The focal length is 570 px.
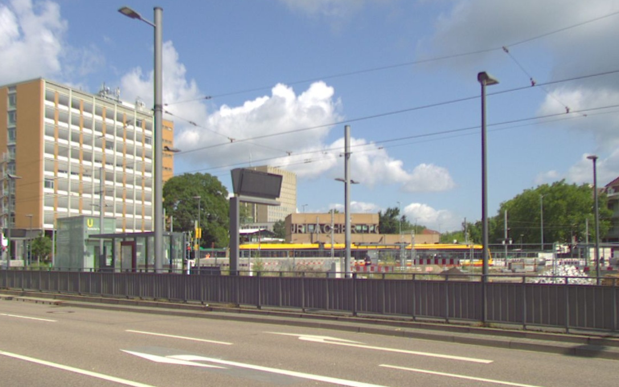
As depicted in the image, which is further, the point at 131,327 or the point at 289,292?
the point at 289,292

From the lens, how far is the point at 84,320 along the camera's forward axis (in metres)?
13.1

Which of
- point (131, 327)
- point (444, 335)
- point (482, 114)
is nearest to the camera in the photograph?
point (444, 335)

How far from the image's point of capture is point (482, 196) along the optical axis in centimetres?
1074

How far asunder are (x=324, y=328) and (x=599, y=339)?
5.07m

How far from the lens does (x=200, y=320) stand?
43.6 feet

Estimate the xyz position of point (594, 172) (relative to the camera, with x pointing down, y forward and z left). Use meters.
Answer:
(-0.64, 19.27, -9.37)

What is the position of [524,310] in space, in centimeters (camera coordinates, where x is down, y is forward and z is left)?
(199, 999, -374)

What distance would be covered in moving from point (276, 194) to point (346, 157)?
32.6 feet

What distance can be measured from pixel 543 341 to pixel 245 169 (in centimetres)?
849

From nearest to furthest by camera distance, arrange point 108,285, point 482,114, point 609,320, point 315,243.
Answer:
1. point 609,320
2. point 482,114
3. point 108,285
4. point 315,243

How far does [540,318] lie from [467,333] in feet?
4.07

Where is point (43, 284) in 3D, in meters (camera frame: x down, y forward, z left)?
(3.26, 20.59, 9.93)

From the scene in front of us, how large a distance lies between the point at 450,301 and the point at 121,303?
1072 centimetres

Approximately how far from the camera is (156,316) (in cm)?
1453

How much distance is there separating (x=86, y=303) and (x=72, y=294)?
1780 millimetres

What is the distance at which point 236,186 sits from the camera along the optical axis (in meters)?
15.0

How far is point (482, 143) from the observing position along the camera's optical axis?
1087 cm

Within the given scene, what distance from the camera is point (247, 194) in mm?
15232

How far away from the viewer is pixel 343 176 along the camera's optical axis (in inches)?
1000

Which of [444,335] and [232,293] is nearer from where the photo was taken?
[444,335]

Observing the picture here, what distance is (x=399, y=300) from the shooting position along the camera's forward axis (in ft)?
37.9

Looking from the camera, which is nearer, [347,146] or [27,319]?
[27,319]
